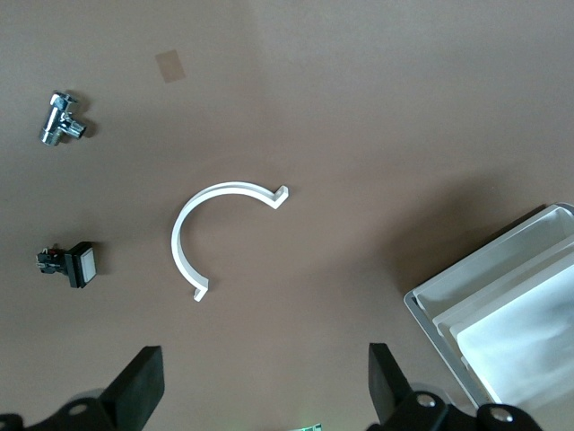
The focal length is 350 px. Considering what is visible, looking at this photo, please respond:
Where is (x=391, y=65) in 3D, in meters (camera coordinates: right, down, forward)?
(0.120, -0.181, 0.408)

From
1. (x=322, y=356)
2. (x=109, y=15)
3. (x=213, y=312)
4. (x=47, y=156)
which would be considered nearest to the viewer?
(x=109, y=15)

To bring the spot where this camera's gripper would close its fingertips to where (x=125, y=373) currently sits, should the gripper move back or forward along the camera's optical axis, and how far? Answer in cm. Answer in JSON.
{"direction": "back", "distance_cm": 4.0}

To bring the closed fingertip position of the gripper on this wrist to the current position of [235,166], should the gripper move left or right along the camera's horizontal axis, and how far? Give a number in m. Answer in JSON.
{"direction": "left", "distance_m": 0.057}

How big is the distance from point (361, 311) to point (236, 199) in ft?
0.888

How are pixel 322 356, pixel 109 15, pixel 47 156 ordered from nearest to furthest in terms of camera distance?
pixel 109 15, pixel 47 156, pixel 322 356

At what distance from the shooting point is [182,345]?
526mm

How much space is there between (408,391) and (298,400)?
565 millimetres

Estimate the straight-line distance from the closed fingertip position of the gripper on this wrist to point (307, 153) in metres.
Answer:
0.309

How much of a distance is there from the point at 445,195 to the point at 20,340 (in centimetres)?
63.0

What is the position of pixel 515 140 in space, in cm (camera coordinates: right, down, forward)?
(30.8, -10.8, 47.0)

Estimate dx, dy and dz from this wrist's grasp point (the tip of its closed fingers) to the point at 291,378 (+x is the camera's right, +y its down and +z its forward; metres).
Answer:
(0.014, 0.207, 0.423)

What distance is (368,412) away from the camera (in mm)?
653

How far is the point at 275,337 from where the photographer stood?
0.545m

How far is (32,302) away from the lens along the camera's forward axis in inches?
18.15

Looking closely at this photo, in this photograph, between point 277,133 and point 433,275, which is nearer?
point 277,133

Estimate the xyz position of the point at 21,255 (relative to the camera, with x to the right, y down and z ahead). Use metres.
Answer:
(-0.338, 0.045, 0.434)

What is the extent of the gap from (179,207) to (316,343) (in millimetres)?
309

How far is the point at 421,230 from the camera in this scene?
0.506 meters

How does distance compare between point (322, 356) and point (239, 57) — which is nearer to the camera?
point (239, 57)

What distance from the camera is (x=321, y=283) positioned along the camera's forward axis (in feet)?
1.699

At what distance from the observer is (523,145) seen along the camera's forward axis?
47.4 centimetres

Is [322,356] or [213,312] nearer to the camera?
[213,312]

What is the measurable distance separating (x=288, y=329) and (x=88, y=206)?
331 millimetres

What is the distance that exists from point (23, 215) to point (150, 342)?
24.0cm

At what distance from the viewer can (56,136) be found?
14.83 inches

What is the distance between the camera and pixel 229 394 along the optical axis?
1.903 ft
